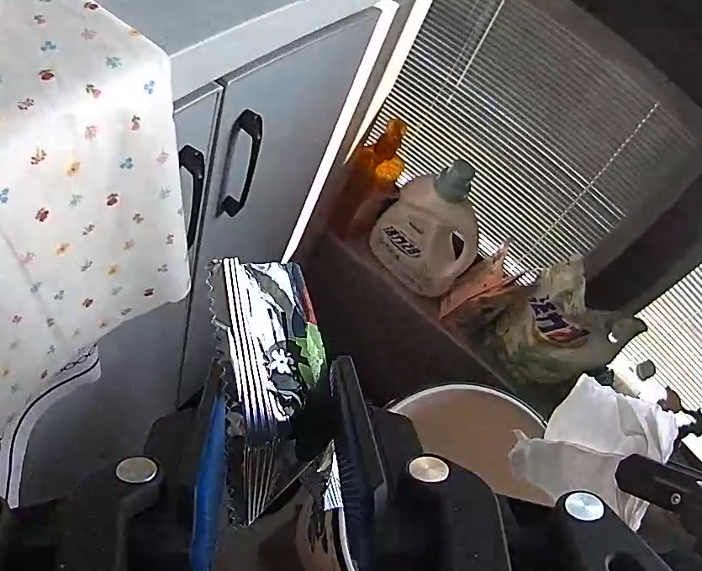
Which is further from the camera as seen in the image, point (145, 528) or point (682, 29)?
point (682, 29)

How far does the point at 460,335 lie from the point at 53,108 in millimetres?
776

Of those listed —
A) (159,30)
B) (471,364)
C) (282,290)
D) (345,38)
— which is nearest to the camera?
(282,290)

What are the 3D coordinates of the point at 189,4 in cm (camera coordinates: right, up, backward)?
(-8.7, 15.7, -24.9)

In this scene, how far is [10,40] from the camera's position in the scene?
0.181m

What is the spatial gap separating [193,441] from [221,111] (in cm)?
27.9

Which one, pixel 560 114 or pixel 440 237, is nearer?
pixel 560 114

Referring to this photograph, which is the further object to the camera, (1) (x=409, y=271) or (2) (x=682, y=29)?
(1) (x=409, y=271)

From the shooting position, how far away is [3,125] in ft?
0.537

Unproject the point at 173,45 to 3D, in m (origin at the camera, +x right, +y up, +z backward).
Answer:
(-0.086, 0.119, -0.228)

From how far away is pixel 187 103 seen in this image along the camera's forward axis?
0.281 meters

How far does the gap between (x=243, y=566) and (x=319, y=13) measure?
92.4cm

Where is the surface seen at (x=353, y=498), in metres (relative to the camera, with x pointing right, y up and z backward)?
(0.001, -0.036, -0.082)

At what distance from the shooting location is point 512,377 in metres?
0.853

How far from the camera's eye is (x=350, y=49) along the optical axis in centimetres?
41.8

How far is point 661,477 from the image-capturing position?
0.205 meters

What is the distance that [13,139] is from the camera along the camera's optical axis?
0.544 ft

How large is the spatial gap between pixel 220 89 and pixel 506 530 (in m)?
0.299

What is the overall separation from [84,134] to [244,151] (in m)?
0.207

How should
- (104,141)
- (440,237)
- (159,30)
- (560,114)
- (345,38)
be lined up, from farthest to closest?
(440,237), (560,114), (345,38), (159,30), (104,141)

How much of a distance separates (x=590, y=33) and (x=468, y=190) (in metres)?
0.286

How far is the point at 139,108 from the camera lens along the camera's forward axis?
214mm

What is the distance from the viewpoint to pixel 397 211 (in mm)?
813
